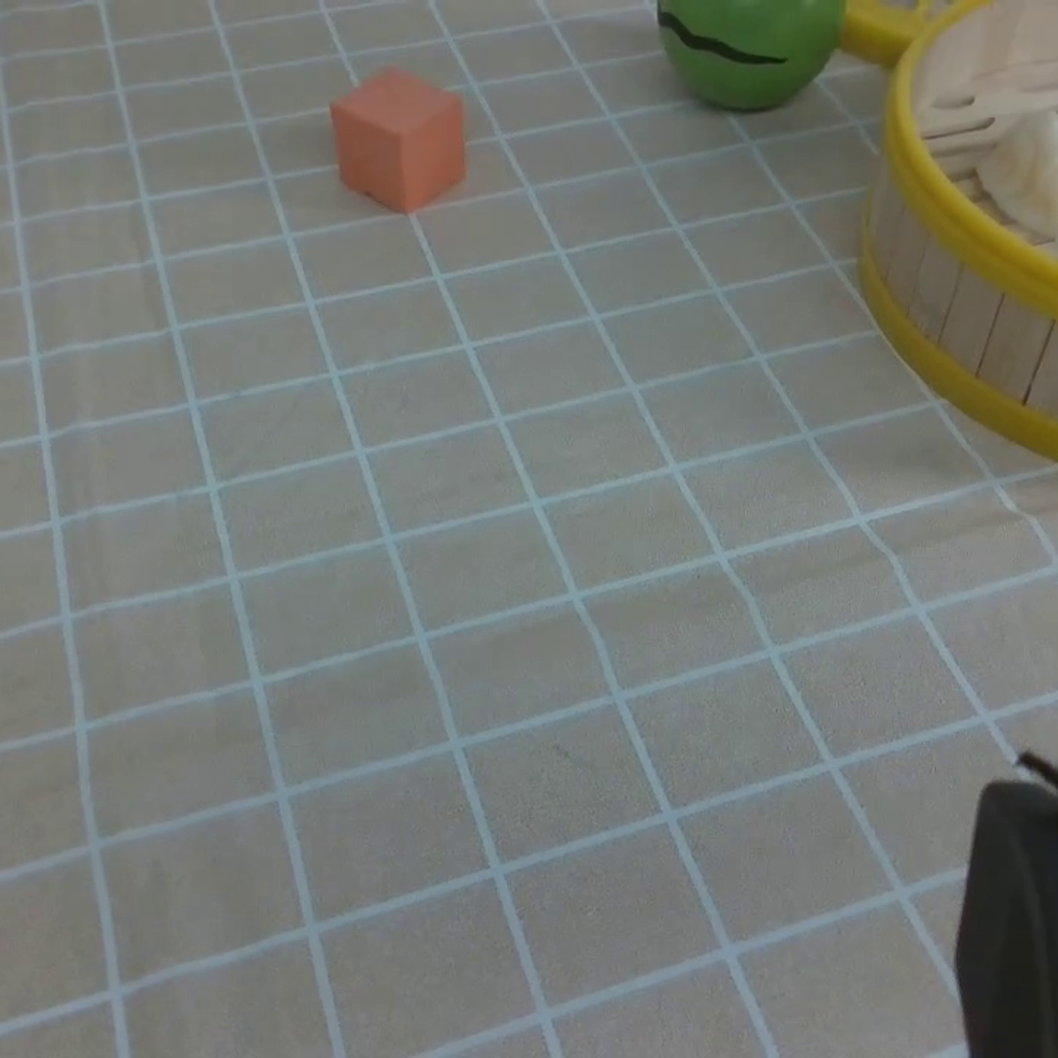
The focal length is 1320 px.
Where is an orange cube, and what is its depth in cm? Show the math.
Position in the image: (396, 115)
Endpoints: (390, 68), (411, 210)
Apparent size = √((411 − 390)² + (210 − 68)²) = 144 px
Physical size ≈ 5.5 cm
Depth = focal length × physical size / apparent size = 1320 × 5.5 / 144 = 50.4 cm
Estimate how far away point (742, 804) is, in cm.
35.1
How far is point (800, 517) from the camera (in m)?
0.418
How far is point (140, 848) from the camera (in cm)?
33.7
